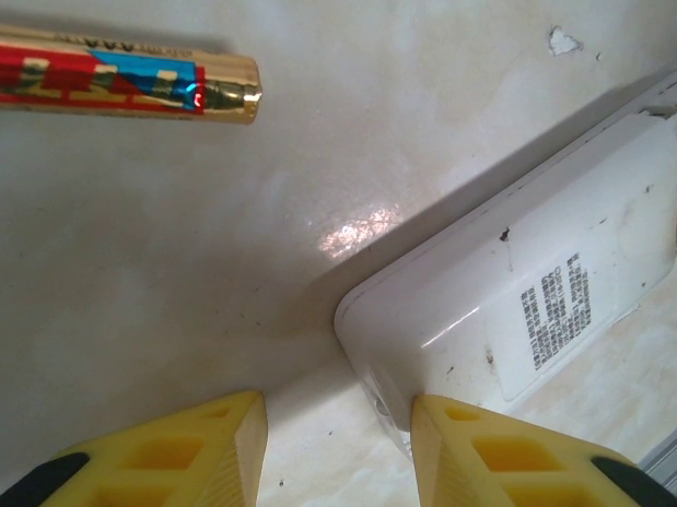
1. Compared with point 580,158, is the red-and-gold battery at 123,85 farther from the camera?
No.
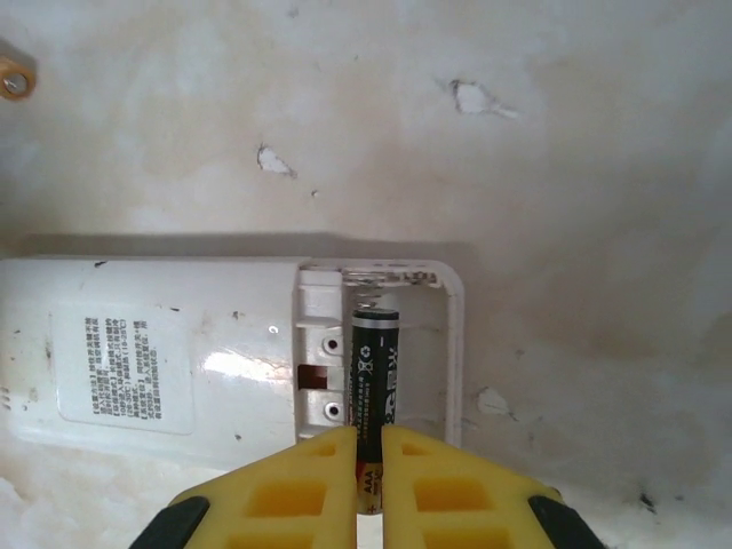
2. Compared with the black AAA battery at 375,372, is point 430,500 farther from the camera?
No.
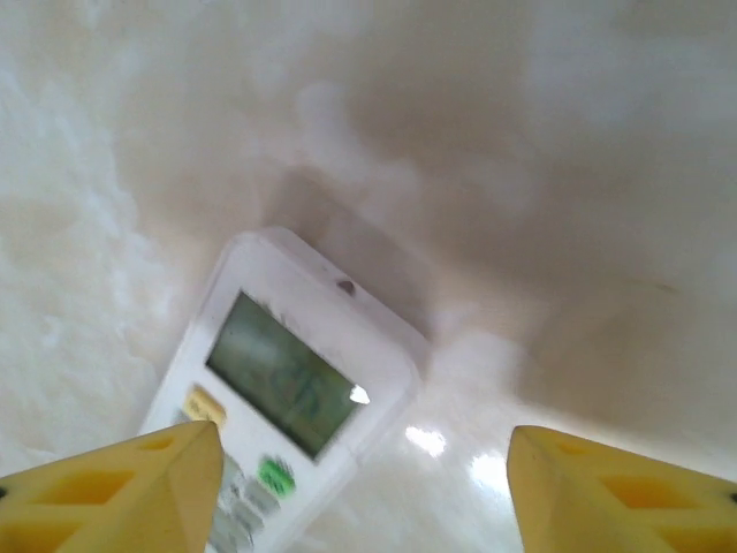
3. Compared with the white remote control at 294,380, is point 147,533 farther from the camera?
No.
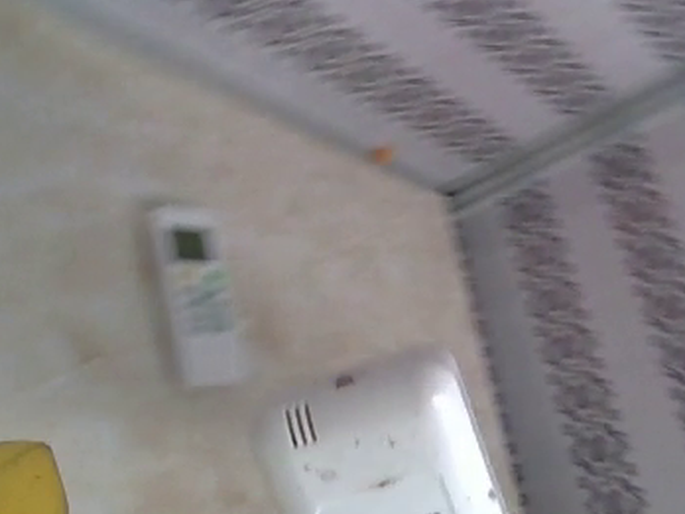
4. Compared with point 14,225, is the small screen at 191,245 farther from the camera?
Yes.
